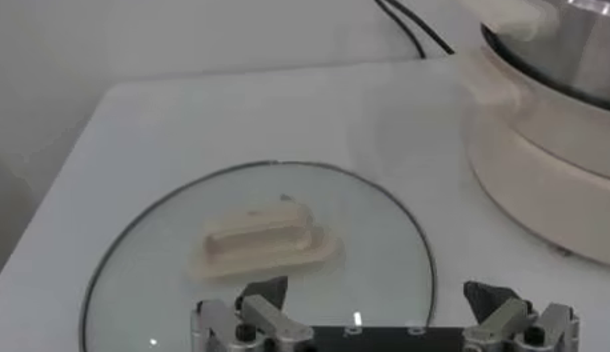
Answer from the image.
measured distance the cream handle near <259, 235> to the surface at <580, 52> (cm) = 26.8
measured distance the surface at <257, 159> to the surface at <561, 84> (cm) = 31.6
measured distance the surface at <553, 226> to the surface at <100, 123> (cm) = 53.2
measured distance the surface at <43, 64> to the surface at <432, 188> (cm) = 54.0
